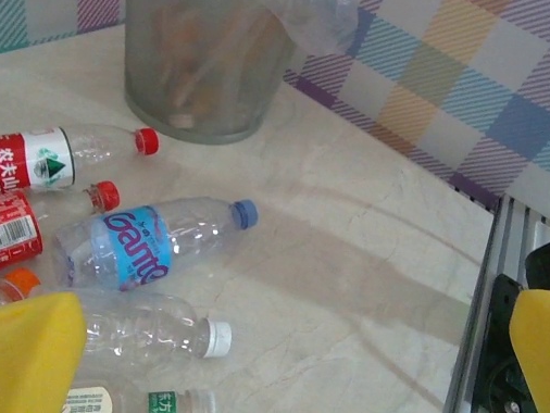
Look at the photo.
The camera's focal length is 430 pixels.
[request] hey which is further back, the crushed red-label bottle located at (1,223) or the white label located at (47,151)
Use a full sentence.
[reply] Given the crushed red-label bottle located at (1,223) and the white label located at (47,151), the farther one from the lens is the white label.
[request] From the image, estimate how long the white label located at (47,151) really is. Measure in mm. Use a full sentence.
[reply] At its longest, the white label located at (47,151) measures roughly 58 millimeters.
[request] How much distance lies between the crushed red-label bottle located at (1,223) and the white label located at (47,151), point to point, in mm? Use a full sentence.
[reply] The straight-line distance between the crushed red-label bottle located at (1,223) and the white label located at (47,151) is 92 millimeters.
